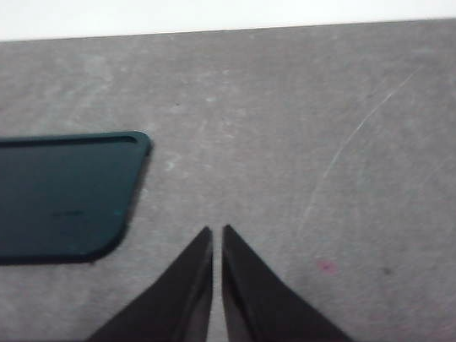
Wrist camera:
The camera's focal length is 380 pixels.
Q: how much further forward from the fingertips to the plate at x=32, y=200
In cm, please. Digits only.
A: 18.0
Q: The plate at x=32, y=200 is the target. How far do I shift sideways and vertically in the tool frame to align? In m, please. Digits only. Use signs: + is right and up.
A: -0.154, -0.086
